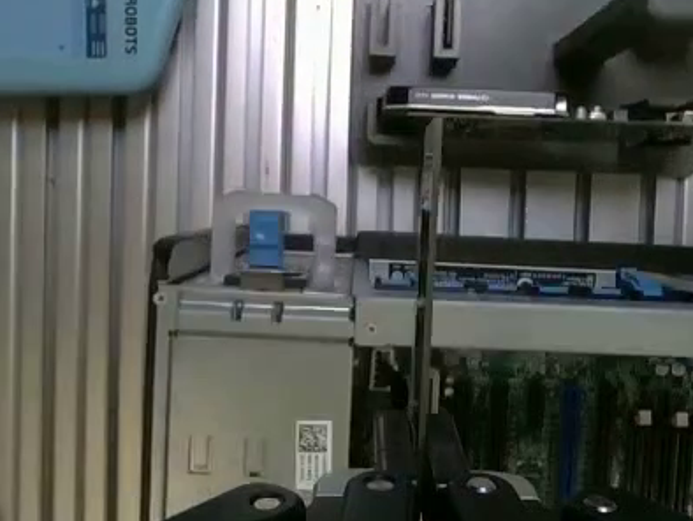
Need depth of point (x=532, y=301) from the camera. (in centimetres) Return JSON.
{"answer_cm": 25.0}
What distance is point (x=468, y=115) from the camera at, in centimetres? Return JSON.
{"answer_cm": 32.9}
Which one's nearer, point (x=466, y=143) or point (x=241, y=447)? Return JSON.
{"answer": "point (x=241, y=447)"}
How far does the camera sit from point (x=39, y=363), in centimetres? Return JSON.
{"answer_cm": 41.9}
